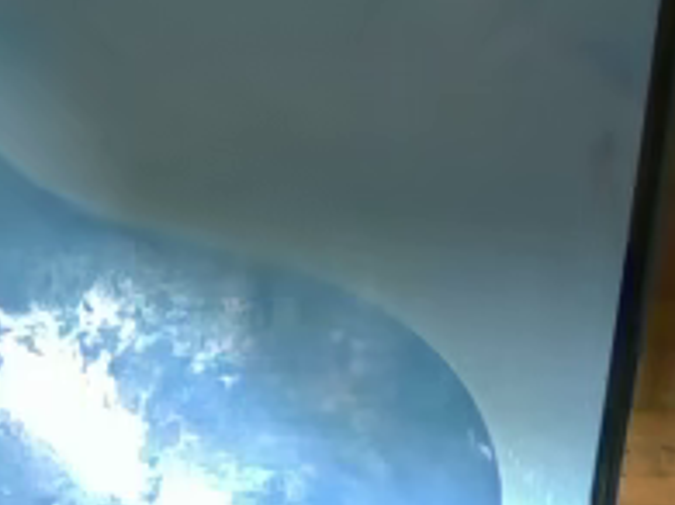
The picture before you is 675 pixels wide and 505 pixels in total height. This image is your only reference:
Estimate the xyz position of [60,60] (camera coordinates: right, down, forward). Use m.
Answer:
(-0.022, -0.015, 0.085)

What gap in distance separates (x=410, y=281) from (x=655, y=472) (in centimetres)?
3.8

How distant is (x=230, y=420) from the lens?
99 mm

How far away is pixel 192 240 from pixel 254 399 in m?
0.016

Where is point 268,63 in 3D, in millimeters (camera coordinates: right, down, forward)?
(-6, -15, 88)

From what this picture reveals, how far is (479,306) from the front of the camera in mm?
99

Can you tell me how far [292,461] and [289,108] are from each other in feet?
0.106

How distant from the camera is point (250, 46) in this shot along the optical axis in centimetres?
8.7

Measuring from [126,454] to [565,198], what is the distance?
0.043 metres

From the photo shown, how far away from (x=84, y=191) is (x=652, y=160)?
0.047 metres

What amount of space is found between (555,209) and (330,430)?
27mm

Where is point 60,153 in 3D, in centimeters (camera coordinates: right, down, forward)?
(-2.2, -0.8, 8.8)

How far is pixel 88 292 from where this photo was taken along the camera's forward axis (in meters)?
0.093

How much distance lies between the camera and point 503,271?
98 mm

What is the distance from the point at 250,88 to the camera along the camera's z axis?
0.291 feet

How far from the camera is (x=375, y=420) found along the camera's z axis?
0.102 metres

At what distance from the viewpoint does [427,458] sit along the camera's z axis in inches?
4.09

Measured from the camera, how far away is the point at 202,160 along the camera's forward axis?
0.090 m
